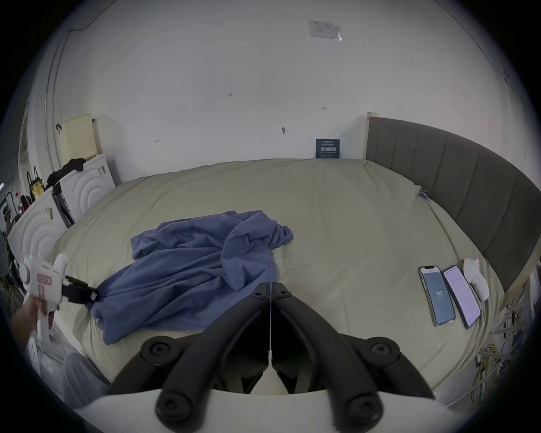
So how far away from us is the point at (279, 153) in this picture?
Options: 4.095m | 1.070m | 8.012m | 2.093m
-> 1.070m
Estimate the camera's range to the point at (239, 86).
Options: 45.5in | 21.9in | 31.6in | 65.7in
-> 31.6in
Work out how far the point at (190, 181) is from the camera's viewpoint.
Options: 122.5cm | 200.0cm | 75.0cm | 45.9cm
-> 75.0cm
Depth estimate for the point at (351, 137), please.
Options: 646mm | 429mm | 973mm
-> 973mm
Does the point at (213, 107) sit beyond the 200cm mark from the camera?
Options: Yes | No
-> No
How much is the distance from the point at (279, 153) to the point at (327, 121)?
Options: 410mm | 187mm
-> 410mm
